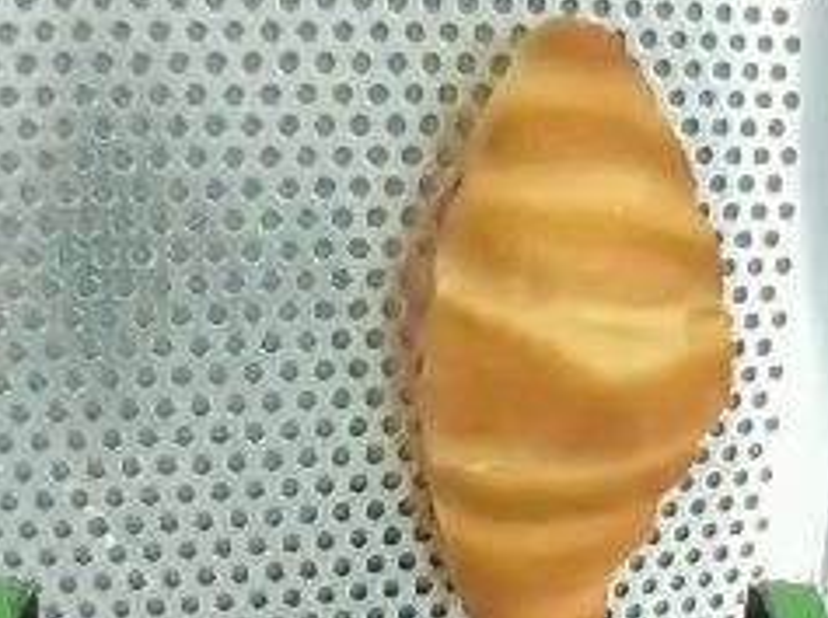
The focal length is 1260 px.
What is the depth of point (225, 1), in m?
0.268
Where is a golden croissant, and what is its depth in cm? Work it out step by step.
Location: (571, 389)
Endpoints: (423, 322), (727, 371)
Size in the image = sqrt((727 - 423)**2 + (371 - 322)**2) = 308 px
True size ~ 6.5 cm
Depth = focal length * true size / size in the image = 1260 * 6.5 / 308 = 26.6 cm
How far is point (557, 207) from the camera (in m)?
0.251
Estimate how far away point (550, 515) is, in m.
0.260
